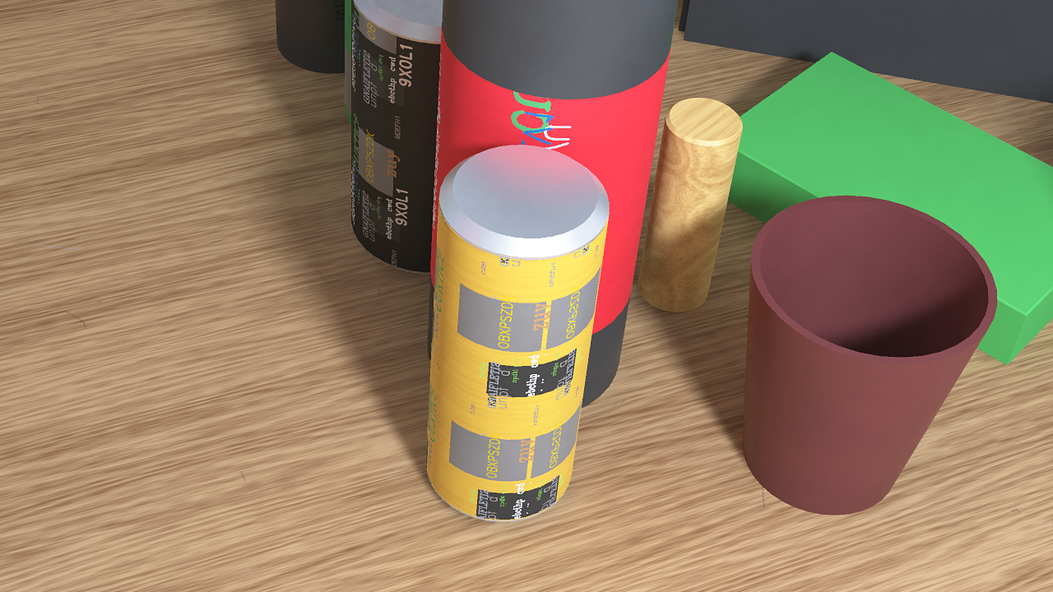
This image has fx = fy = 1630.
Comparing the box at <912, 166> with the can at <512, 328>, the nearer to the camera is the can.
The estimated distance from the cup at <861, 300> to the cylinder at <688, 203> is 75mm.
In camera coordinates, the spot at pixel <572, 293> has a depth of 506mm.
